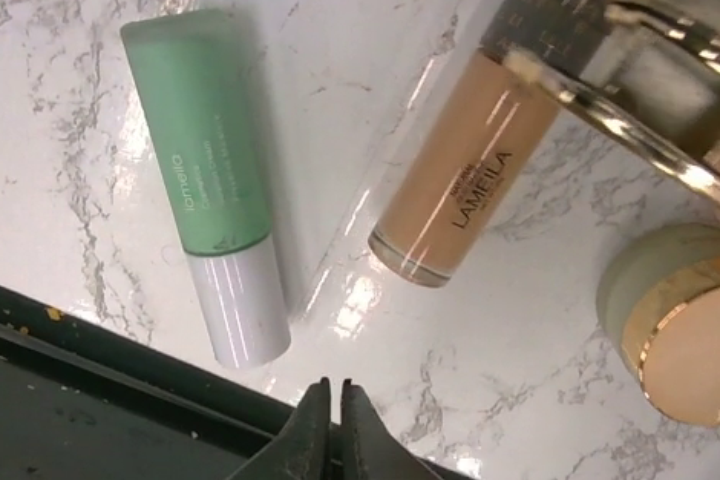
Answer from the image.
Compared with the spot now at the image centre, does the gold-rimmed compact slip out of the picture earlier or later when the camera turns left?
Earlier.
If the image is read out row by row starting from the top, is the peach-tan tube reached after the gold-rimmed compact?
No.
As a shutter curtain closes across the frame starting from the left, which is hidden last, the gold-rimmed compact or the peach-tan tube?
The gold-rimmed compact.
